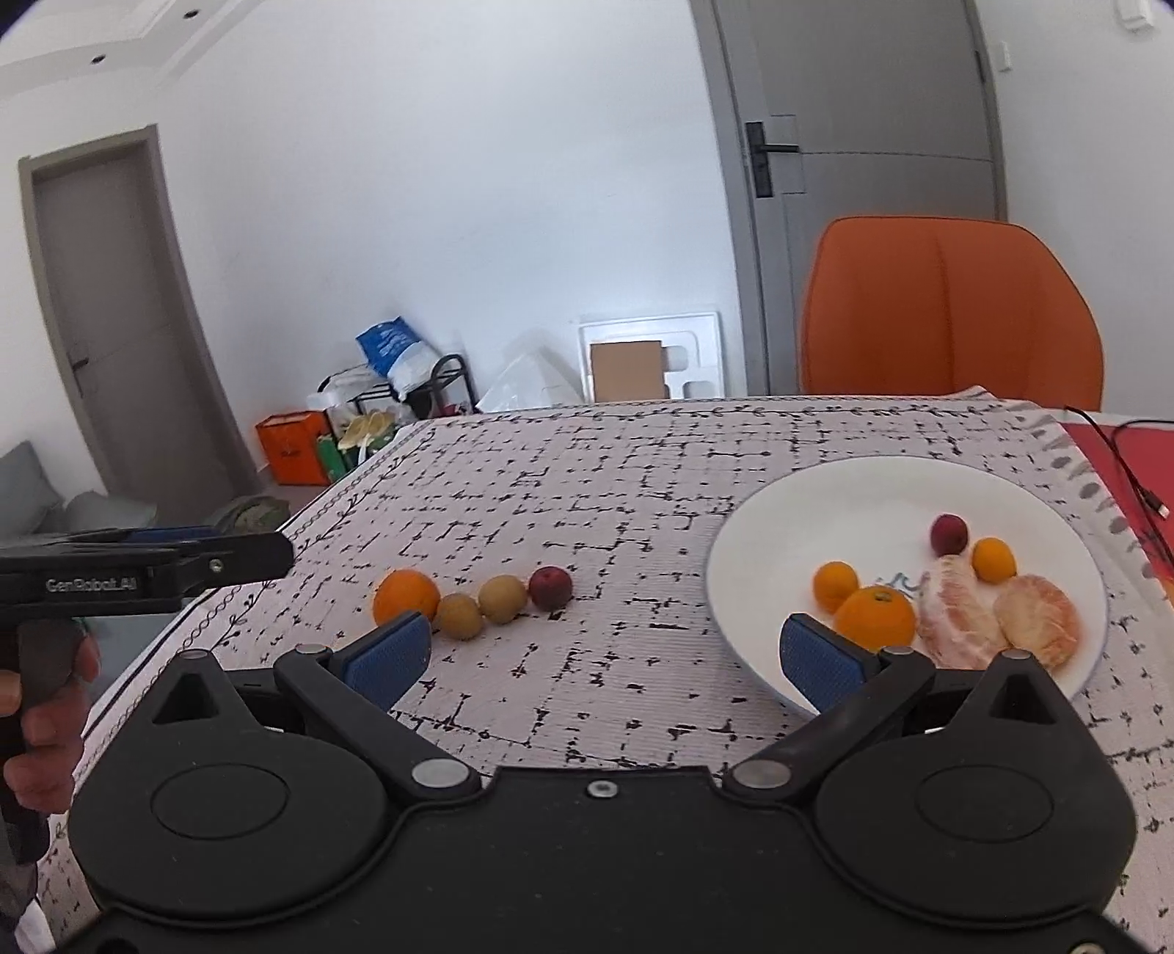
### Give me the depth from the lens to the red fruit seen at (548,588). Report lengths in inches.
11.8 in

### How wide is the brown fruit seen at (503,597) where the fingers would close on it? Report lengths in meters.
0.028 m

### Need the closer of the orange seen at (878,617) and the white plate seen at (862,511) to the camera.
the orange

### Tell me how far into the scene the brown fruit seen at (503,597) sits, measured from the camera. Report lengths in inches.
11.6 in

